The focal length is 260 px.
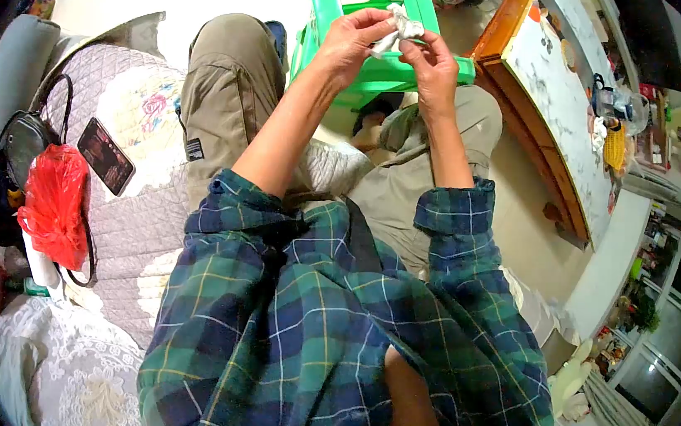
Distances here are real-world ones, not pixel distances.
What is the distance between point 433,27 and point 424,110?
172 mm

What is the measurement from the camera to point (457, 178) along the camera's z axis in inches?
12.80

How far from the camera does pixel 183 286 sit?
19.3 centimetres

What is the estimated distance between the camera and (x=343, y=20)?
0.248 metres

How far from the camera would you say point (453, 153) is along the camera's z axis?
31.3 centimetres

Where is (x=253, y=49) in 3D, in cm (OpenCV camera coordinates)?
(-10.9, -20.5, 25.9)

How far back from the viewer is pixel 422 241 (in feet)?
1.348

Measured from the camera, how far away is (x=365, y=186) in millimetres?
474

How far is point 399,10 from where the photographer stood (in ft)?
0.736

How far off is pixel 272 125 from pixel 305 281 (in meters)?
0.169

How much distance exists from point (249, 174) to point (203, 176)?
0.333ft

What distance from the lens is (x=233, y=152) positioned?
12.16 inches

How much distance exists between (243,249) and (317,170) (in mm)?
277

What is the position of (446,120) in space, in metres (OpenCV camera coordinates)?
(0.134, -0.119, 0.292)

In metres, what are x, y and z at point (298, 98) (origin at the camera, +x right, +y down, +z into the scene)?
(-0.047, -0.126, 0.260)

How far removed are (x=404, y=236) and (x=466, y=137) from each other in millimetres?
189

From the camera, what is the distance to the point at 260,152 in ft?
0.855

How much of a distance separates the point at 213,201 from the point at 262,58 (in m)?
0.192
